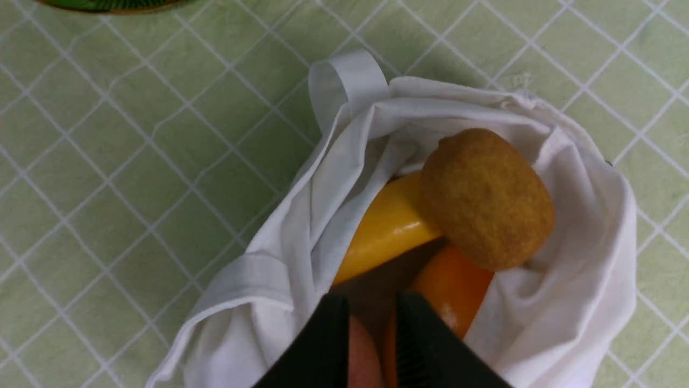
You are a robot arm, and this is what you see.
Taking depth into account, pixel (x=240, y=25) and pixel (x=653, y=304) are 30.5 centimetres apart.
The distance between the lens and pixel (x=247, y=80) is 31.1 centimetres.
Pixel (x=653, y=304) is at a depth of 28.9 centimetres.
